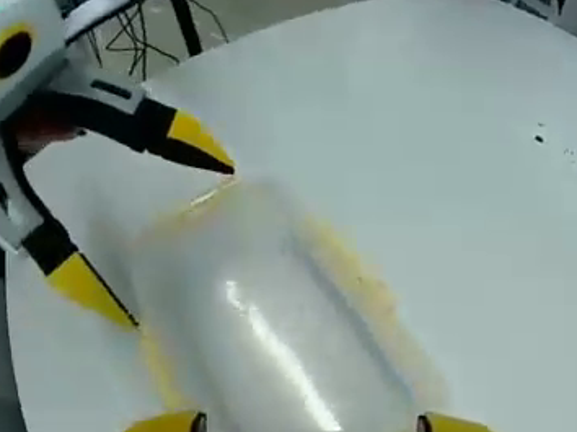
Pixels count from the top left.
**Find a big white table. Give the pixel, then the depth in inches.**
<550, 274>, 8 inches

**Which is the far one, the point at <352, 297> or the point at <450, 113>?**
The point at <450, 113> is deeper.

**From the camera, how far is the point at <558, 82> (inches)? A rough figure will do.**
15 inches from the camera.

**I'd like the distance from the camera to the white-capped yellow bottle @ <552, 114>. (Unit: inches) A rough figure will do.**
There isn't a white-capped yellow bottle in this view.

